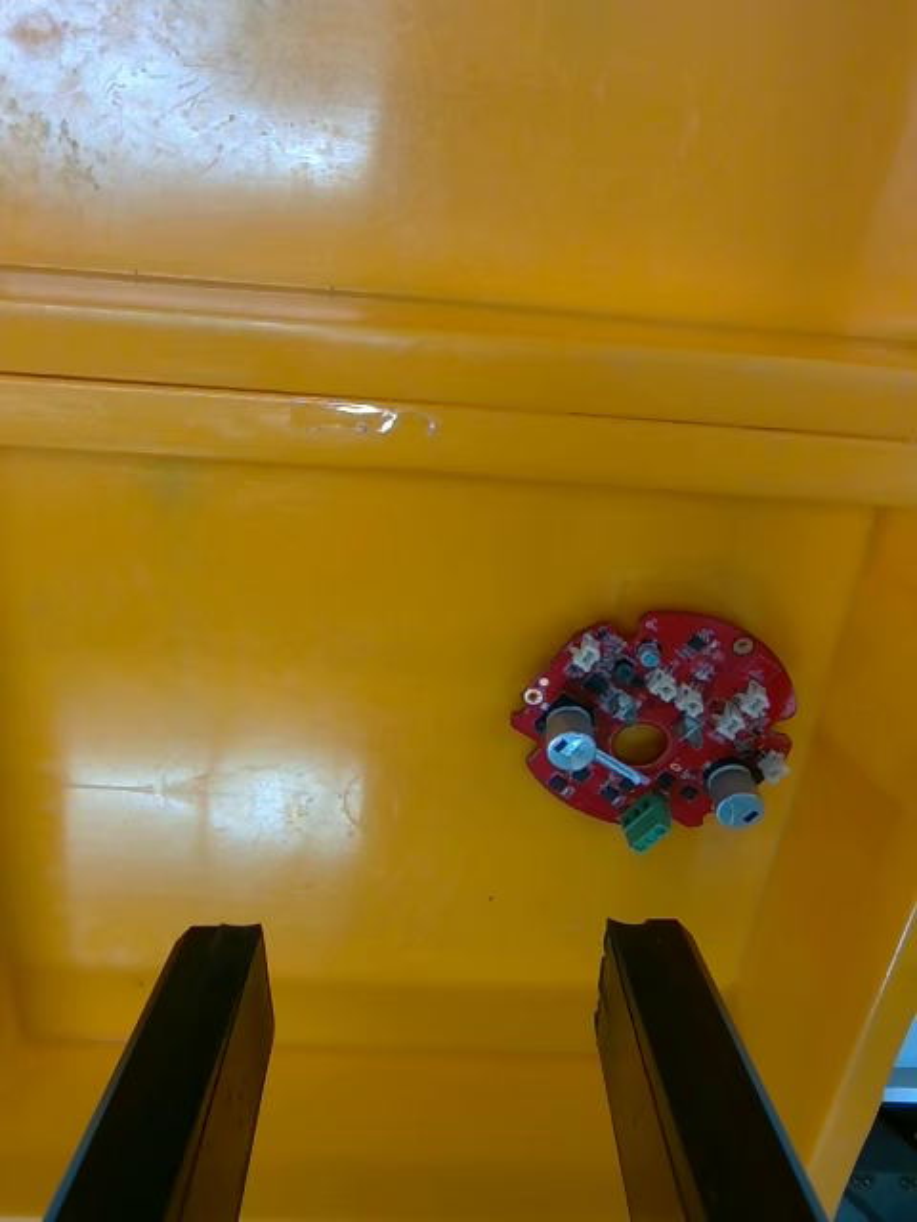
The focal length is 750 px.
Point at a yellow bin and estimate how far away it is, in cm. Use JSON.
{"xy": [306, 409], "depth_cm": 15.9}
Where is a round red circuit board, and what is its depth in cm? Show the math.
Position in the image: (702, 690)
Opposite edges: (517, 710), (776, 723)
Size in pixels = √((776 - 517)² + (723 - 710)²) = 259 px
True size ≈ 8.7 cm
Depth = focal length · true size / size in pixels = 750 · 8.7 / 259 = 25.2 cm
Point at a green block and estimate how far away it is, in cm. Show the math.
Position in the image: (648, 821)
Opposite edges: (627, 842), (666, 803)
Size in pixels = √((666 - 627)² + (842 - 803)²) = 55 px
True size ≈ 2.0 cm
Depth = focal length · true size / size in pixels = 750 · 2.0 / 55 = 27.3 cm
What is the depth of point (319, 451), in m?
0.16
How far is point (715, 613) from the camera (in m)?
0.25
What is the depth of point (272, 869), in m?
0.28
